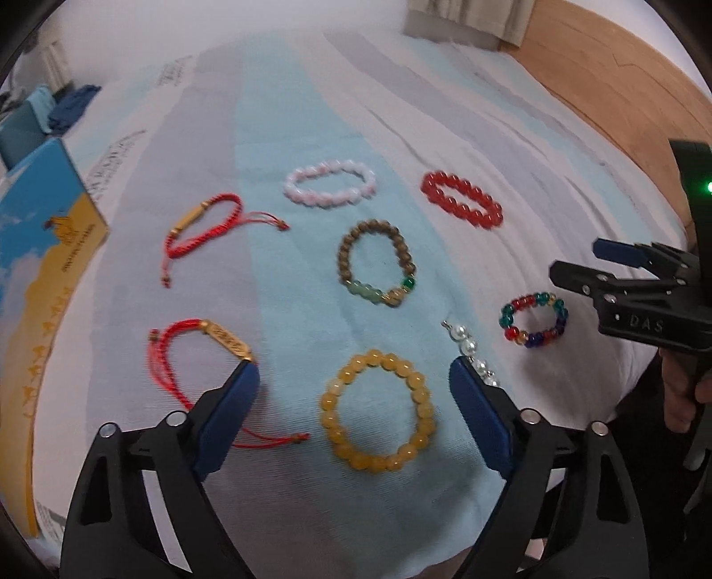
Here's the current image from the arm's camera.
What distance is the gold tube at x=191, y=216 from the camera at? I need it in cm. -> 19.0 cm
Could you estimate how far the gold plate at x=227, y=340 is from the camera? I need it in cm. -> 14.5 cm
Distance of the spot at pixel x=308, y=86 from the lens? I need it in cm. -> 40.5 cm
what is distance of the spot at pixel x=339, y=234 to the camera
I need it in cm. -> 20.1 cm
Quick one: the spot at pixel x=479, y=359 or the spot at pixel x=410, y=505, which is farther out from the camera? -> The spot at pixel x=479, y=359
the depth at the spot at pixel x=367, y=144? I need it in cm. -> 27.5 cm
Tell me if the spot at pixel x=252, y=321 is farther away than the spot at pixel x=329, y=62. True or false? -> False
